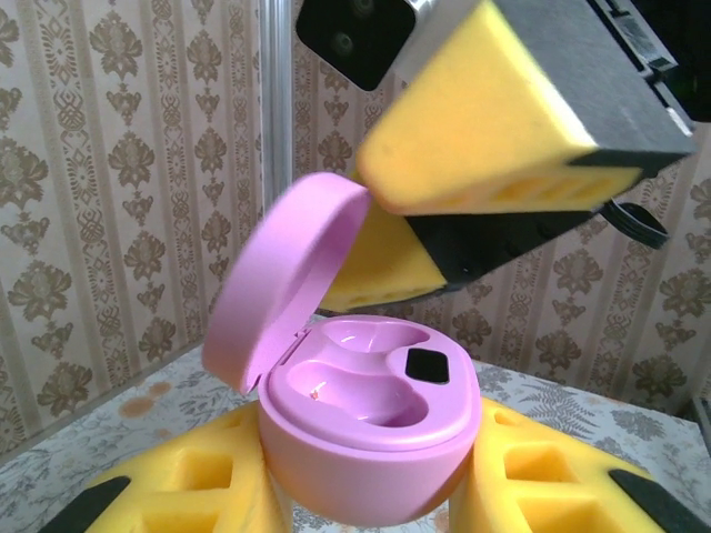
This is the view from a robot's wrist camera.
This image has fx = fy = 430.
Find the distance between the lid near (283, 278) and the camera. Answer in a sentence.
Relative to the camera, the lid near (283, 278) sits at a depth of 6 centimeters.
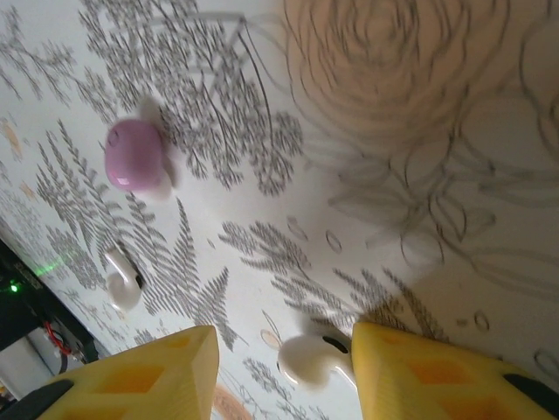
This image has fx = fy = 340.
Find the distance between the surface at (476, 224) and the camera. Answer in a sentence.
Relative to the camera, the surface at (476, 224) sits at a depth of 6 centimeters.
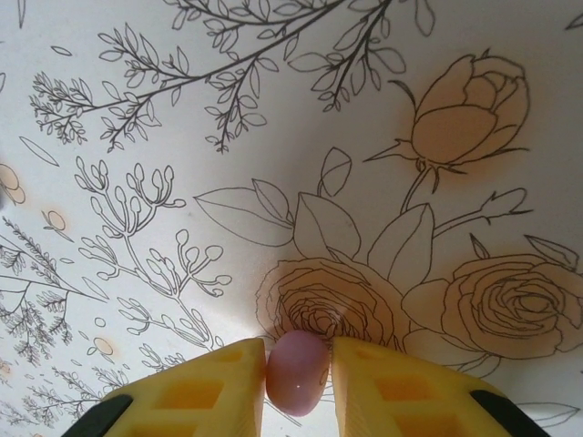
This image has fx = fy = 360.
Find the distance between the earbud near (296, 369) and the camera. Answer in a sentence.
Relative to the camera, the earbud near (296, 369) sits at a depth of 8 centimeters.
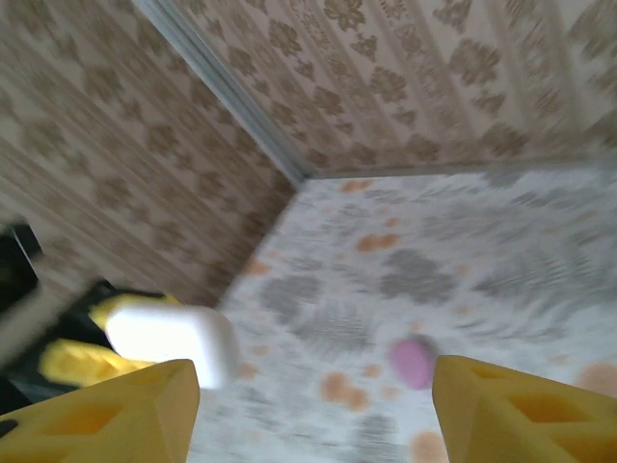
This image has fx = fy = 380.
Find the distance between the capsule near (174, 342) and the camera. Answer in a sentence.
Relative to the camera, the capsule near (174, 342) sits at a depth of 16 centimeters.
